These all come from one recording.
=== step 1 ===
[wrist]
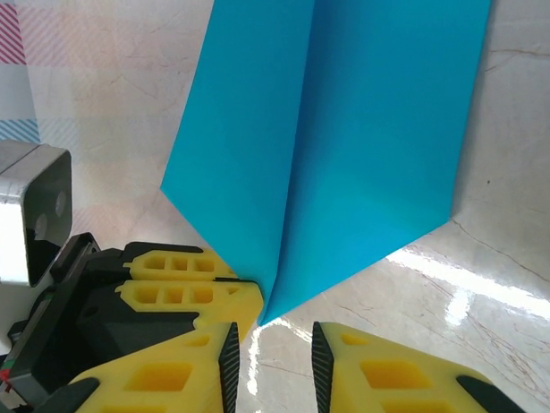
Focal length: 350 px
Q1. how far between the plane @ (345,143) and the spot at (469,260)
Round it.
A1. 6 centimetres.

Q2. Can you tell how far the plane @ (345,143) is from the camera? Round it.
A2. 14 centimetres.

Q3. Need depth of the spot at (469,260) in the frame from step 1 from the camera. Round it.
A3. 12 centimetres.

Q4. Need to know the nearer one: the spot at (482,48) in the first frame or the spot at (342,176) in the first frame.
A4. The spot at (482,48) in the first frame.

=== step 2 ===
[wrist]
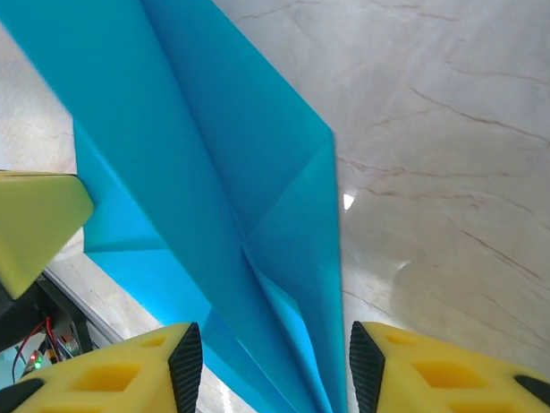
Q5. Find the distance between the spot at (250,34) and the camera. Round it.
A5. 10 centimetres.

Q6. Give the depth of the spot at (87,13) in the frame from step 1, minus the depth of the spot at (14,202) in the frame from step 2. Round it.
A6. 21 centimetres.

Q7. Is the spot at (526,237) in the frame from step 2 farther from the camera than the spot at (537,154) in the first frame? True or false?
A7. False.

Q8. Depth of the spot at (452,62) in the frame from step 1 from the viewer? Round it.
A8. 10 centimetres.

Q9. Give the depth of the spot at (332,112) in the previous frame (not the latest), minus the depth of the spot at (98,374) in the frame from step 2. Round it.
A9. 7 centimetres.

